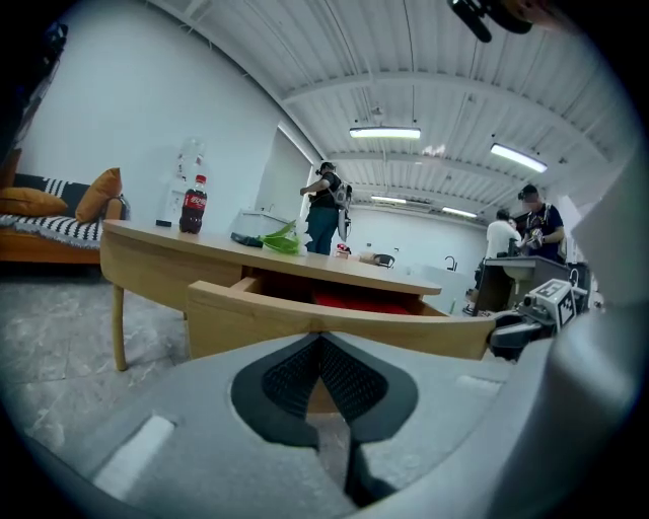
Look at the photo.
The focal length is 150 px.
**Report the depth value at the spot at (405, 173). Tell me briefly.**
Somewhere near 355 centimetres.

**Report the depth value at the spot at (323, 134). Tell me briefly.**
Somewhere near 281 centimetres.

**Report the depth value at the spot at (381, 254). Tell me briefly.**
Somewhere near 387 centimetres.

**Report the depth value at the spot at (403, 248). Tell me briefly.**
Somewhere near 465 centimetres.

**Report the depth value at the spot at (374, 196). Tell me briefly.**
Somewhere near 476 centimetres.

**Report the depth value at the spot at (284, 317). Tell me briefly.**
Somewhere near 11 centimetres.

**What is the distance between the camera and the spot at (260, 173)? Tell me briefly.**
The spot at (260, 173) sits about 211 centimetres away.

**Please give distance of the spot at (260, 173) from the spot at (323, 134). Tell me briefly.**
Roughly 185 centimetres in a straight line.

